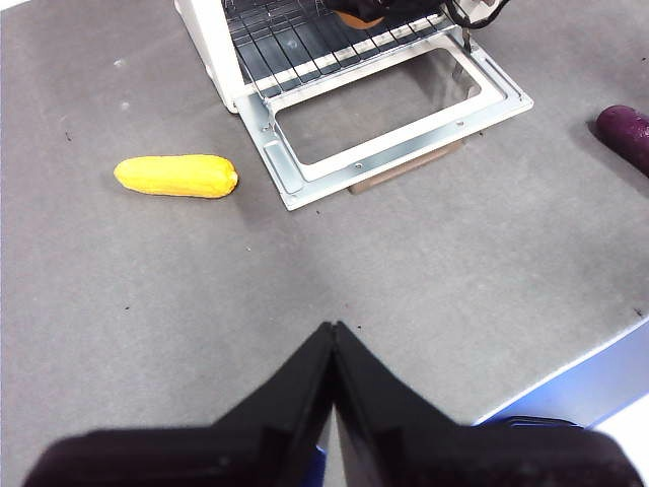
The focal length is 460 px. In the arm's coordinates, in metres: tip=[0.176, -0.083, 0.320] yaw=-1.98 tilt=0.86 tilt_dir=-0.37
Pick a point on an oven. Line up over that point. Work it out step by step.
Oven: pixel (208, 36)
Where the gripper would land: (352, 452)
Gap right in the picture: about -0.123 m
Gap up in the picture: about 0.348 m
Picture right, in the arm's axes = (cos(yaw), sin(yaw)) = (cos(-1.98), sin(-1.98)) = (-0.398, -0.917)
Picture up, in the arm's axes = (-sin(yaw), cos(yaw)) = (0.917, -0.398)
Move = gap right * picture right + gap up * picture up = -0.123 * (-0.398, -0.917) + 0.348 * (0.917, -0.398) = (0.368, -0.026) m
Goal = tip + move = (0.176, -0.083) + (0.368, -0.026) = (0.544, -0.109) m
Distance to move = sqrt(0.368^2 + (-0.026)^2) = 0.369 m
Lined up to begin with (within 0.02 m)? 0.369 >= 0.02, so no
